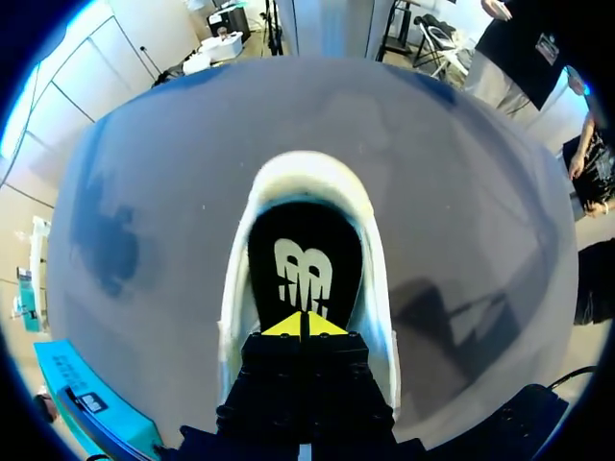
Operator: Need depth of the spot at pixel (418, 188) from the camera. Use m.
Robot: 0.19 metres
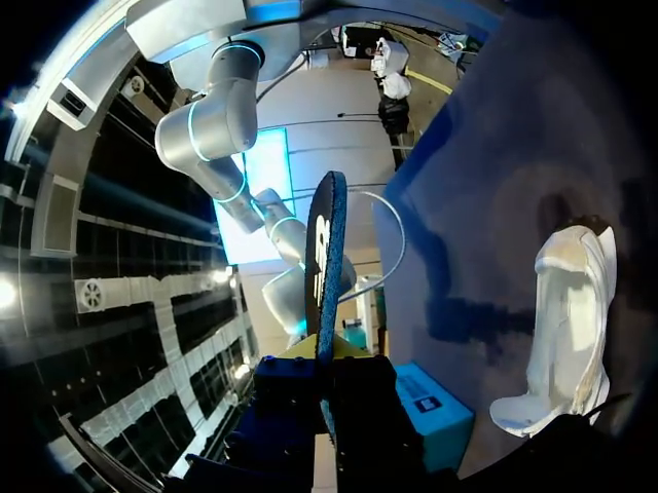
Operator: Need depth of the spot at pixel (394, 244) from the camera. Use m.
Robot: 0.78 metres
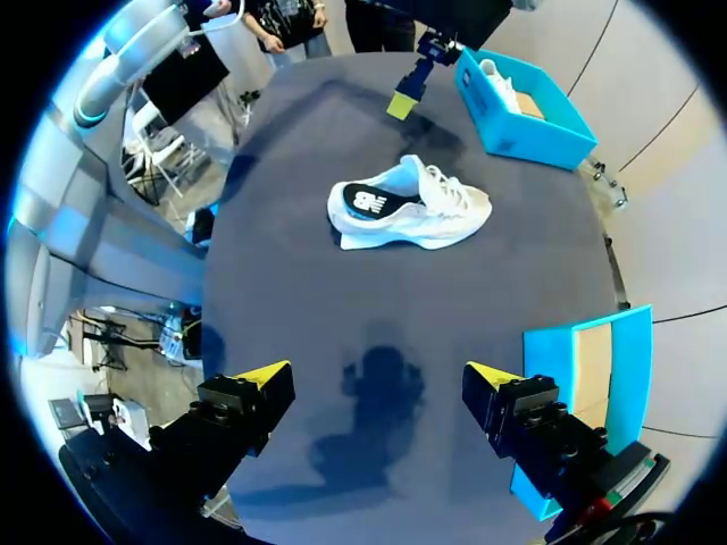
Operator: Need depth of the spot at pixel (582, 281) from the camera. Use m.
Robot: 0.40 metres
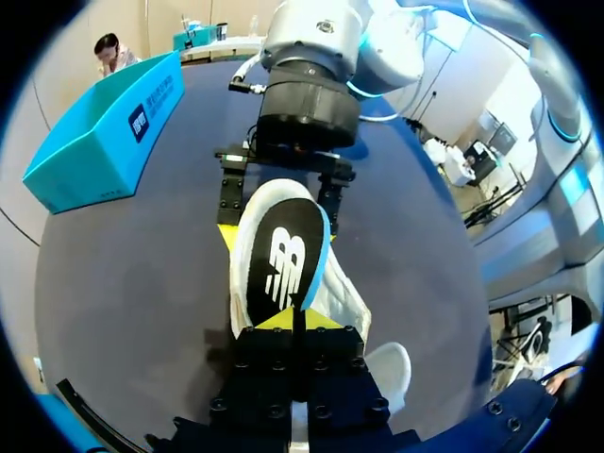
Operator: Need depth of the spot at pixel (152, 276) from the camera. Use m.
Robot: 0.19 metres
